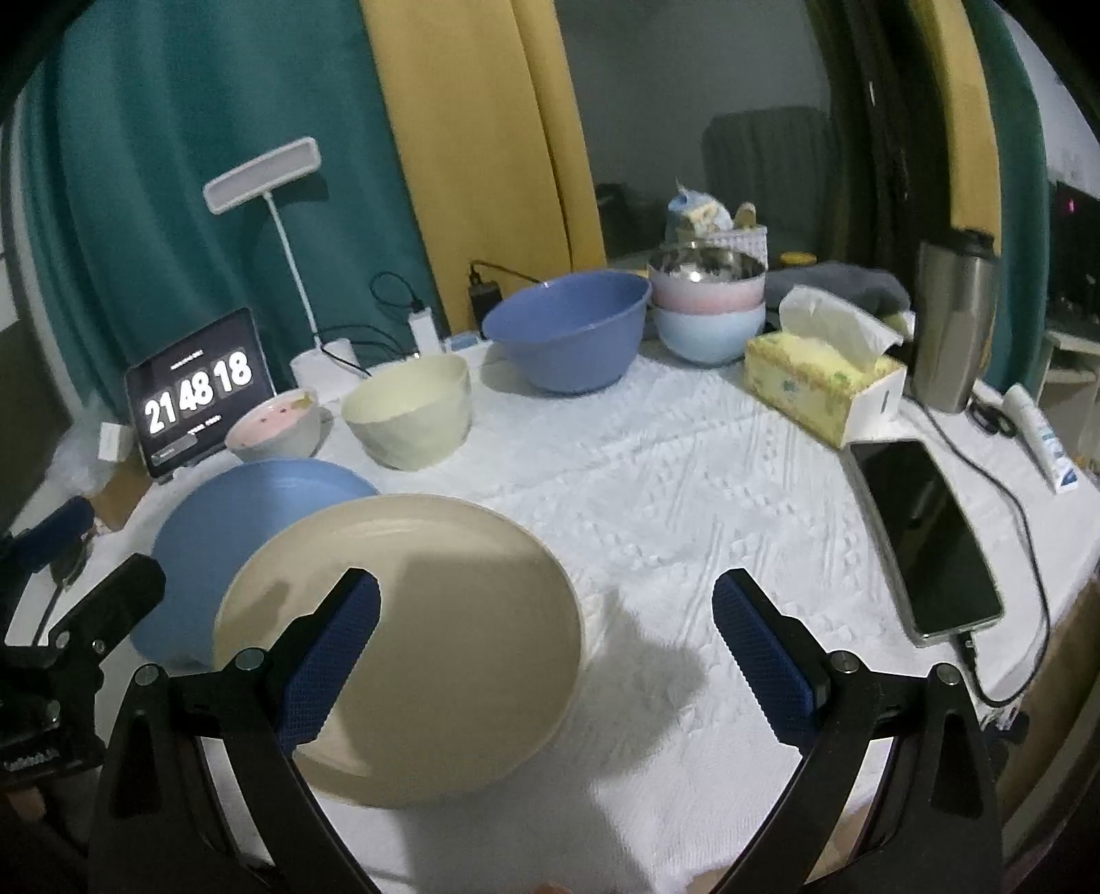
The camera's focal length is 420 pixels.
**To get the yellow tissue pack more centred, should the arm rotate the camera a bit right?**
yes

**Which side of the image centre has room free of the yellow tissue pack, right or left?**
left

